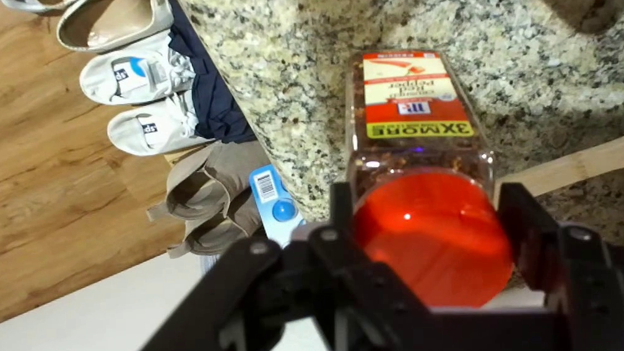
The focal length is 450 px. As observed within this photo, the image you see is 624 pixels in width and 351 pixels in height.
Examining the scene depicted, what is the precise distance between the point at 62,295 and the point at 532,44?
1.543 m

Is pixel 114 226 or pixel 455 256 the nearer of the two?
pixel 455 256

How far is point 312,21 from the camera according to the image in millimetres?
294

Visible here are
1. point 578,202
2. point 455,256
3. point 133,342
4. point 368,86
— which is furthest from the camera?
point 133,342

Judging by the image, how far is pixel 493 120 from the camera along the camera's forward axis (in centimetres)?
33.2

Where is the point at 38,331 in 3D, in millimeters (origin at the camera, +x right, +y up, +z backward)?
(-763, -436, -1345)

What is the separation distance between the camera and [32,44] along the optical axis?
1.128 meters

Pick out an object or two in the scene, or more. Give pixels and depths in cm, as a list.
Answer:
- tabletop (294,53): 30.3 cm
- red lid (433,236): 14.7 cm

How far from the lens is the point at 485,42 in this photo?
305mm

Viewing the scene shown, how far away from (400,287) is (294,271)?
33 mm

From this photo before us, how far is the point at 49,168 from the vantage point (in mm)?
1270

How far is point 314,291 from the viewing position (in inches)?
4.68

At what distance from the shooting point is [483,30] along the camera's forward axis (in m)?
0.301

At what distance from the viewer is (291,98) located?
12.50 inches

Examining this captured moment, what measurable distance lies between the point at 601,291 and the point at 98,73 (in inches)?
28.08

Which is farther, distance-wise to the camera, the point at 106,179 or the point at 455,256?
the point at 106,179

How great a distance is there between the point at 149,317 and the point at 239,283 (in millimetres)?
1188

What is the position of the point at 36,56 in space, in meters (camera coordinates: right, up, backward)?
(-0.659, 0.286, -1.139)
